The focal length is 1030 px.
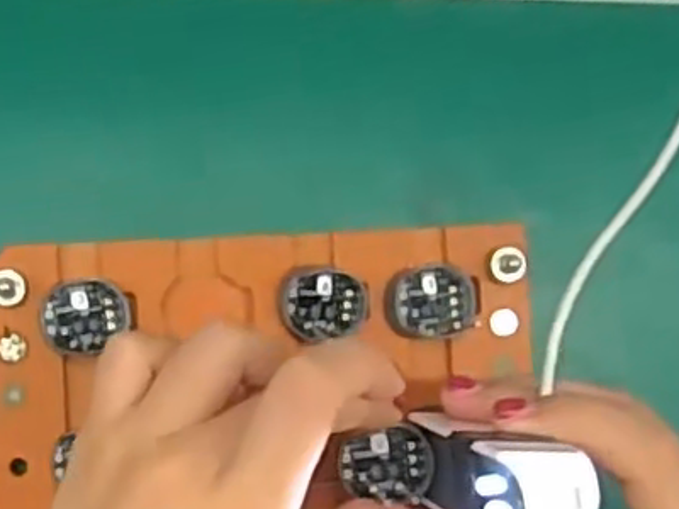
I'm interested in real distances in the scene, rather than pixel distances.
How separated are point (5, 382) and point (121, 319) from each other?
0.146 ft

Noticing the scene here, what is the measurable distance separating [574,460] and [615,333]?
13.5cm

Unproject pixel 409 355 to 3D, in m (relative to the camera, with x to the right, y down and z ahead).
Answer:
(0.024, 0.036, 0.363)

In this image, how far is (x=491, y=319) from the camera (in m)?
0.37

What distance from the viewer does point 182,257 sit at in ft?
1.16

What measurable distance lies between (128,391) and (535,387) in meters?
0.12

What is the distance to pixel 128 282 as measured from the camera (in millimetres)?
347

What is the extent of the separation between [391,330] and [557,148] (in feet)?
0.31

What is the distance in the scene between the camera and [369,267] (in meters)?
0.36

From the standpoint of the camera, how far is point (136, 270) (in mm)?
348

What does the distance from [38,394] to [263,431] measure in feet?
0.41

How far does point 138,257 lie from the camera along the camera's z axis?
1.145 ft

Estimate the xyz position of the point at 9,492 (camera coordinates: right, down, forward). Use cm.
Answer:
(-11.1, 8.0, 33.1)

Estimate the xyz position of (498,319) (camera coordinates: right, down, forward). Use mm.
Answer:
(55, 23, 367)

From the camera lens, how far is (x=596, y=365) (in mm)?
382

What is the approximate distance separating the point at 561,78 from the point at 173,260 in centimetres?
15.5

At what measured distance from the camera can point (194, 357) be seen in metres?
0.27

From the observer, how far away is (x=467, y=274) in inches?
14.45
